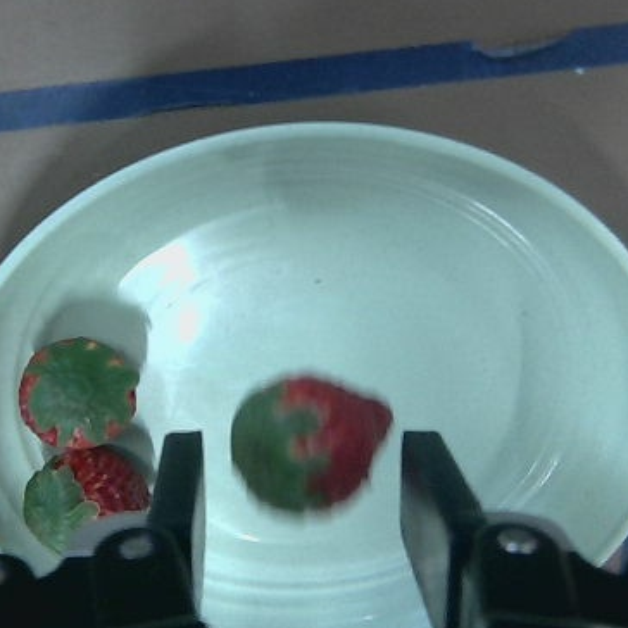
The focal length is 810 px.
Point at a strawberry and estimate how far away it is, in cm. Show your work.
Position in the image: (309, 435)
Opposite edges: (236, 419), (368, 469)
Span in pixels = sqrt((368 - 236)^2 + (469 - 419)^2) = 141 px
Physical span: about 2.9 cm
Depth = focal length * physical span / span in pixels = 810 * 2.9 / 141 = 16.7 cm
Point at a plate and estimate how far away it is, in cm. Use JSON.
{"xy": [401, 264], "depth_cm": 21.1}
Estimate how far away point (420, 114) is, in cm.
19.7
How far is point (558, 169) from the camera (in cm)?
20.6
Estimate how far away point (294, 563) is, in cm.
26.9
